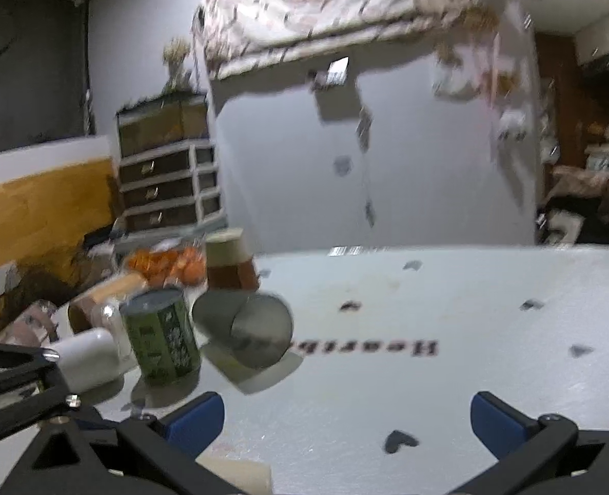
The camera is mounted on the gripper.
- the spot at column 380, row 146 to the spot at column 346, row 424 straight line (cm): 110
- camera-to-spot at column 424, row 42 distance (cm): 109
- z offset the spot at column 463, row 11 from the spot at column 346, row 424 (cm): 70
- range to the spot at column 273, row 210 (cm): 141
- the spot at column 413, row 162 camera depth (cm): 122
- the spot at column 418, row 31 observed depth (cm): 107
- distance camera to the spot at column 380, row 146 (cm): 124
